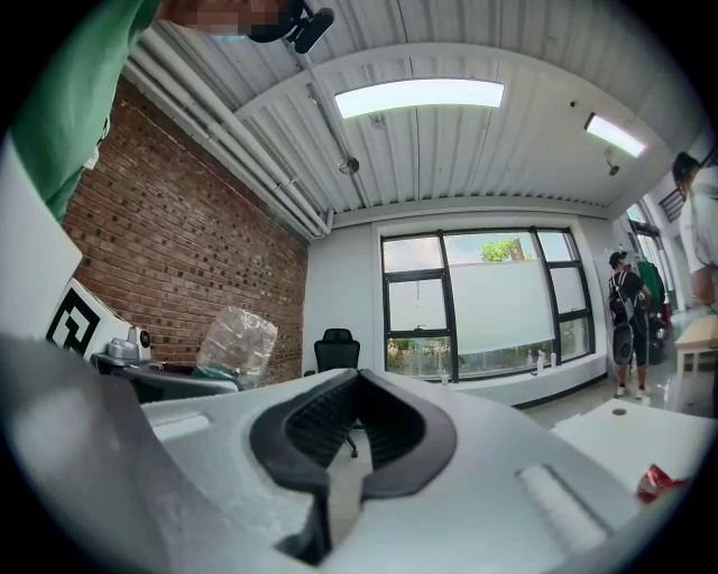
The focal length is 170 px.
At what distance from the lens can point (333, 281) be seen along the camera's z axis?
2.38 m

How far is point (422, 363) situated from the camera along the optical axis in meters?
2.09

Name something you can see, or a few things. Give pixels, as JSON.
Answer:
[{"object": "can", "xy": [661, 481]}]

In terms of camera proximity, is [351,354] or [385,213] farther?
[385,213]

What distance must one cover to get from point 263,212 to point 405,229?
1.95m

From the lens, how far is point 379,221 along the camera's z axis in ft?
7.89

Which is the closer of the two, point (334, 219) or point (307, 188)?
point (307, 188)

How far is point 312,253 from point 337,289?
76.9 cm

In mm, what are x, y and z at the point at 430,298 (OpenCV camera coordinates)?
(975, 154, 2244)

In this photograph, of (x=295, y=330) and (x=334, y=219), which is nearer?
(x=295, y=330)

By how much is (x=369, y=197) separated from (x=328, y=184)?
0.61 m

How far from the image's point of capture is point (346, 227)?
257.0 cm

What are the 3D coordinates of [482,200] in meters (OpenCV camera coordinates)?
(1.748, -1.250, 1.934)

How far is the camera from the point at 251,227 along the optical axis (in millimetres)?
1542

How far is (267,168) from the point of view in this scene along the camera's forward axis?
1.41m

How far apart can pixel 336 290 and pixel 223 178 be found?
1.84 meters

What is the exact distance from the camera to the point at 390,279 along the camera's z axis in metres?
2.43

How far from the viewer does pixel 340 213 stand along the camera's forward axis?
249.9 centimetres
